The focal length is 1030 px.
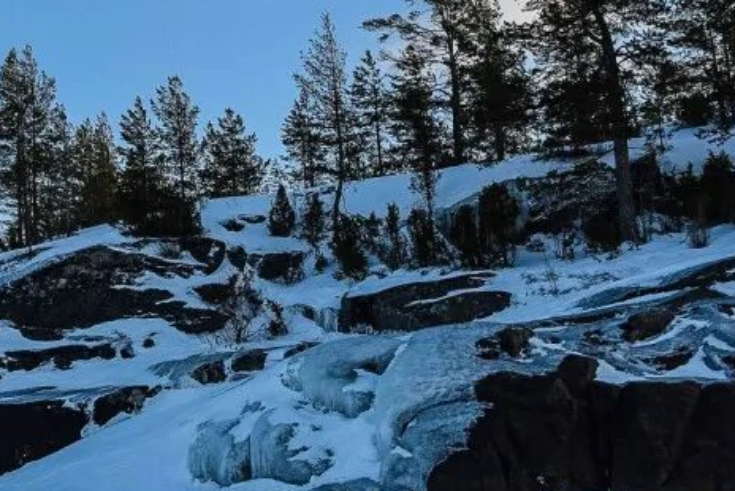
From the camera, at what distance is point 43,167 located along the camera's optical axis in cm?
4352

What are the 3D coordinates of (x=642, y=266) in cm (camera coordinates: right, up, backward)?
(513, -42, -2034)

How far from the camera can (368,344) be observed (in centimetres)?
1367

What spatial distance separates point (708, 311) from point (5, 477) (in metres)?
10.7

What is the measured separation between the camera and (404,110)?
35.4 meters

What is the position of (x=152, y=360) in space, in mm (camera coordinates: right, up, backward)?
(-4524, -2420, -21313)

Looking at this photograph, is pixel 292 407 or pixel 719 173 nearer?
pixel 292 407

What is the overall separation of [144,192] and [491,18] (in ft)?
54.3

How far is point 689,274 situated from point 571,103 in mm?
10671

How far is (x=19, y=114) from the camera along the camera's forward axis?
41631 mm

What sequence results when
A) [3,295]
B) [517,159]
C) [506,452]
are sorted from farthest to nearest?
[517,159], [3,295], [506,452]

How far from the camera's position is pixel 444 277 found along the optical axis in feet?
68.8

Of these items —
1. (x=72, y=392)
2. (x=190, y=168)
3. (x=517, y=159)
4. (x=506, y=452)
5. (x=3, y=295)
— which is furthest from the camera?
(x=190, y=168)

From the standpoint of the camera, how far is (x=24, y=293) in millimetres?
23857

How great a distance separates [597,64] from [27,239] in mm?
24539

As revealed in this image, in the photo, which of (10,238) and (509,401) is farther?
(10,238)

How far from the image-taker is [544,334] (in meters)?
13.1

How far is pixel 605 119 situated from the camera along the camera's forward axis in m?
25.0

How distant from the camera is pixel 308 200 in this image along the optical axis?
32640mm

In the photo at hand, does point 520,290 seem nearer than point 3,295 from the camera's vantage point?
Yes

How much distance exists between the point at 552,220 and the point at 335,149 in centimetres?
1539

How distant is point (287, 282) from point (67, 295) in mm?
6011

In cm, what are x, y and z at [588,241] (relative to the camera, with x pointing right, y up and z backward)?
(516, 7, -2531)
